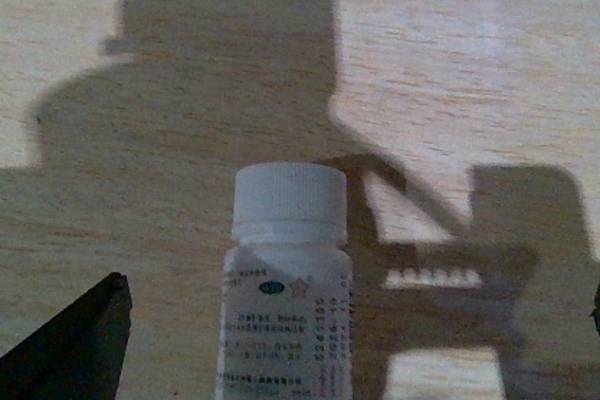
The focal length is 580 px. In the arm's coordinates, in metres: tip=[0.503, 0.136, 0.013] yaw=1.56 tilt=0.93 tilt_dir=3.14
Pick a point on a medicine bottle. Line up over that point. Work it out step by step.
Medicine bottle: pixel (287, 307)
Where the gripper would land: (350, 314)
Offset right in the image ≈ -0.013 m
Offset up in the image ≈ 0.000 m
Image right, in the arm's axes = (cos(yaw), sin(yaw)) = (cos(1.56), sin(1.56)) = (0.011, 1.000)
Image up, in the arm's axes = (-sin(yaw), cos(yaw)) = (-1.000, 0.011)
Move = offset right × image right + offset up × image up = -0.013 × (0.011, 1.000) + 0.000 × (-1.000, 0.011) = (0.000, -0.013) m
Target = tip + move = (0.503, 0.136) + (0.000, -0.013) = (0.503, 0.123) m
Distance to move = √(0.000² + (-0.013)²) = 0.013 m
Lined up already (within 0.02 m)? 0.013 < 0.02, so yes
